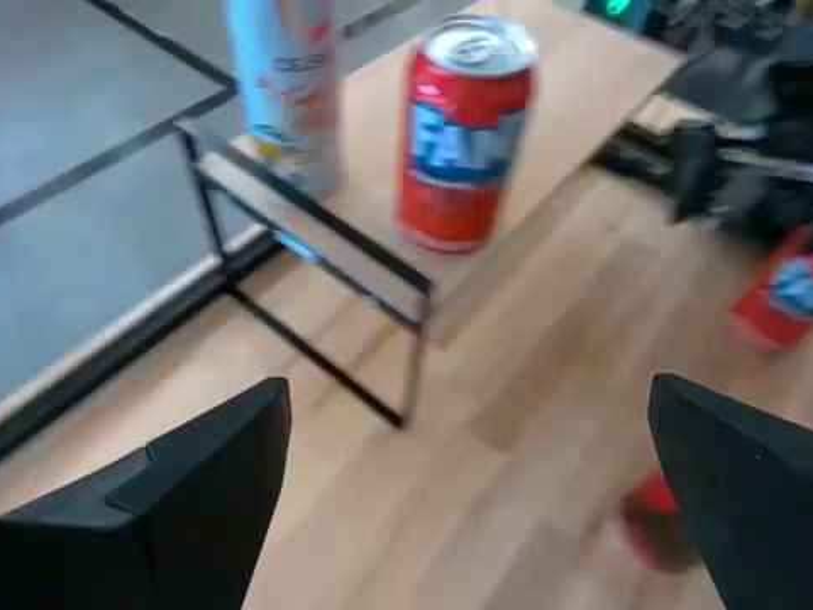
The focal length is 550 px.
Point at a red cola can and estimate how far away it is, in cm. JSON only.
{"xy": [810, 285], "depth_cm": 43.0}
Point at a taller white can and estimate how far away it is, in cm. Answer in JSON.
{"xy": [283, 33], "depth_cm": 26.3}
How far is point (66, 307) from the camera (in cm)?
149.9
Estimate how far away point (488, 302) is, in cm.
51.1
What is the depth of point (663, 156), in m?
0.634
